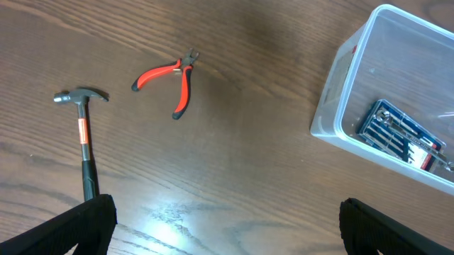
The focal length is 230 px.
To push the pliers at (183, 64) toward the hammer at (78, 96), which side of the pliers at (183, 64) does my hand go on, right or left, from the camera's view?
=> right
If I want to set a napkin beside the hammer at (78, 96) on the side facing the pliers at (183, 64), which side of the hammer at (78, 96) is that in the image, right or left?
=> right
